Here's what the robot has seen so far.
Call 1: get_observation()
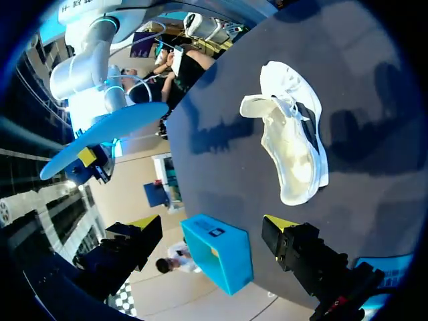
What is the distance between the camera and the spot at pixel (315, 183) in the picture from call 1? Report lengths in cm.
About 19.0 centimetres.
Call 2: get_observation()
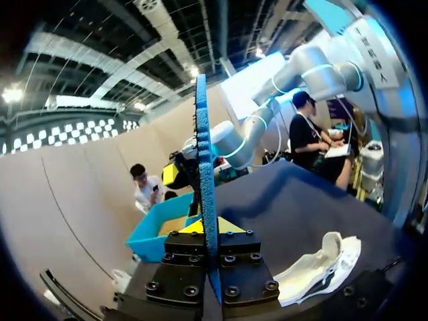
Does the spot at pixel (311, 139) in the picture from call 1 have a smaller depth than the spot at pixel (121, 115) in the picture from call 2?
Yes.
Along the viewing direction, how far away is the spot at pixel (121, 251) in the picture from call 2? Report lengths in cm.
About 134.3 centimetres.
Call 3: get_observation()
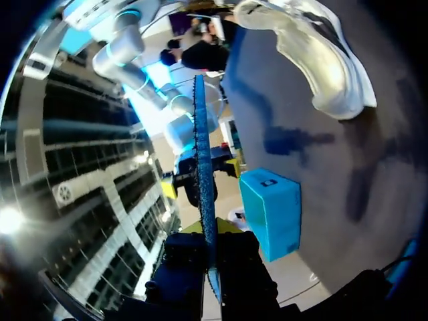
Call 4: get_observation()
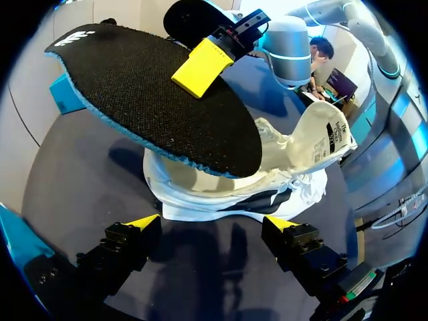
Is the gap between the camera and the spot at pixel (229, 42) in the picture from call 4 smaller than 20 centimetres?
Yes.
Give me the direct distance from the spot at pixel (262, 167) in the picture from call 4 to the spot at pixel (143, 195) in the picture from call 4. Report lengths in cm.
About 18.8 centimetres.
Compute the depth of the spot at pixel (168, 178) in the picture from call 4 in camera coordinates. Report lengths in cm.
About 11.7 centimetres.
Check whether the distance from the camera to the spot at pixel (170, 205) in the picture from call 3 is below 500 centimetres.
No.
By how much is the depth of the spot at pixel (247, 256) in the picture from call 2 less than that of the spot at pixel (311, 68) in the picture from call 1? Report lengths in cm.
12.4 centimetres.
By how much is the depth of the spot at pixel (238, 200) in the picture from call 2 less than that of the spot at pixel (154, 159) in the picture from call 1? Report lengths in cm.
103.2 centimetres.
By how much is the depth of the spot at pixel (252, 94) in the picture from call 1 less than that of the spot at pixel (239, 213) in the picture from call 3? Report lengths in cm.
126.1 centimetres.
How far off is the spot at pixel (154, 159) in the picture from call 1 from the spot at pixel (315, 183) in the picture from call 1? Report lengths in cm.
About 187.8 centimetres.
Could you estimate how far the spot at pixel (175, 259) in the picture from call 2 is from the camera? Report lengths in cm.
About 6.4 centimetres.
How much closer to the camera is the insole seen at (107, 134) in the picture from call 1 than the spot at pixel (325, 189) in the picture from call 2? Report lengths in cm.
31.0 centimetres.
